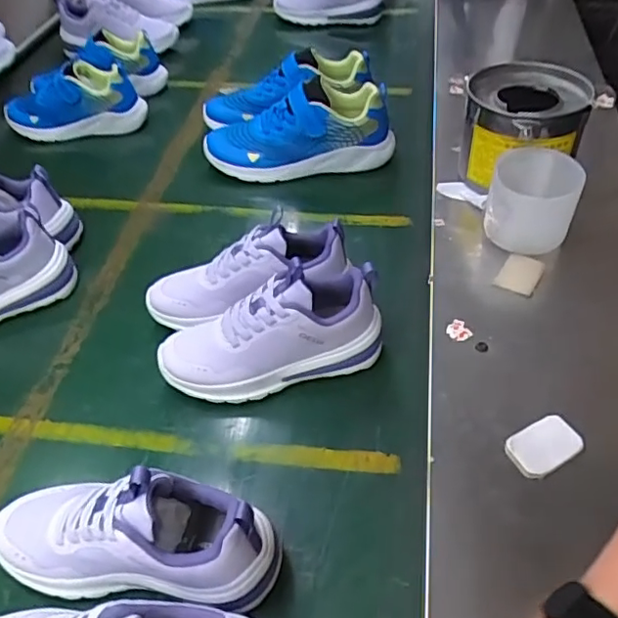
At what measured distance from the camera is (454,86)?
0.68 meters

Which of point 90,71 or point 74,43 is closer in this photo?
point 90,71

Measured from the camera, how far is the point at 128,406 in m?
0.57

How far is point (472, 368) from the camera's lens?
0.54 meters

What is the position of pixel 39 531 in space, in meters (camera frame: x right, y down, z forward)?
(-0.197, 0.163, 0.428)

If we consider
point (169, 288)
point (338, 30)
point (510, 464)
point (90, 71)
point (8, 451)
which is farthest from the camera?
point (338, 30)

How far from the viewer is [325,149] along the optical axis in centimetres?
78.3

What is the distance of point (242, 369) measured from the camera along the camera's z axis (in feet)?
1.77

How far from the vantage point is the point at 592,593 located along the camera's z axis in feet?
0.90

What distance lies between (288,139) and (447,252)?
0.28 metres

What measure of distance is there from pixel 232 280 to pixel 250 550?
272mm

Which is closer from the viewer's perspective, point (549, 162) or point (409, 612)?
point (409, 612)

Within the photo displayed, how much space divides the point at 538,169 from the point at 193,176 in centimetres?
45.5

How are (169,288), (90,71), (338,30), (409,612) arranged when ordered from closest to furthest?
(409,612), (169,288), (90,71), (338,30)

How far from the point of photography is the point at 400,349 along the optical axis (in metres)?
0.61

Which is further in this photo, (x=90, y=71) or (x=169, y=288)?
(x=90, y=71)

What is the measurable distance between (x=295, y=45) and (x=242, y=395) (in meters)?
0.91

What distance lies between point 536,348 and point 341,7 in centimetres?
86.3

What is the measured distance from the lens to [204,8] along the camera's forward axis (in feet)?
4.04

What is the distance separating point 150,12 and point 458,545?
107.8 centimetres

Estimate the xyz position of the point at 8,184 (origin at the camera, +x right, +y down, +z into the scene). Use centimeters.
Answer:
(-35.5, -14.7, 70.4)

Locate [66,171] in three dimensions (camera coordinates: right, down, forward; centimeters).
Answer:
(-38.3, -21.7, 94.0)

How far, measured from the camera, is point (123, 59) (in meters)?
0.91
